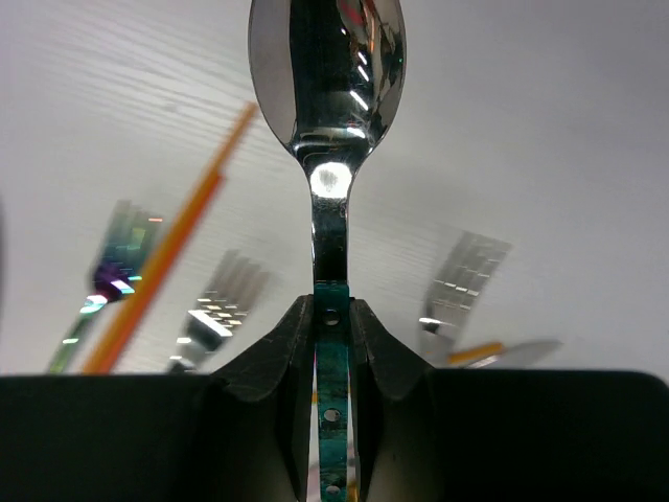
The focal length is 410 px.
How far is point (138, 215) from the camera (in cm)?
21.7
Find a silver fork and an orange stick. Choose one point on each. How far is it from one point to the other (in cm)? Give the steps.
Silver fork: at (226, 300), depth: about 22.1 cm
Orange stick: at (117, 337), depth: about 22.1 cm
Gap in the image plane: about 6.2 cm
Depth gap = 22.1 - 22.1 = 0.0 cm
Total distance = sqrt(gap in the image plane^2 + depth gap^2) = sqrt(6.2^2 + 0.0^2) = 6.2 cm
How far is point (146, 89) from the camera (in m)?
0.212
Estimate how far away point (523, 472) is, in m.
0.029
